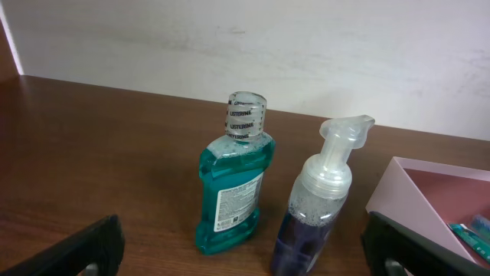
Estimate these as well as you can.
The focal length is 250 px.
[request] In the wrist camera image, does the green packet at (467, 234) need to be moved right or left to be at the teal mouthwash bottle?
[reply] Left.
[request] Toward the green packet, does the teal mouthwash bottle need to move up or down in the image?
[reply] Down.
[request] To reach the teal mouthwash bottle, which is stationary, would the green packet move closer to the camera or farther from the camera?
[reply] Closer.
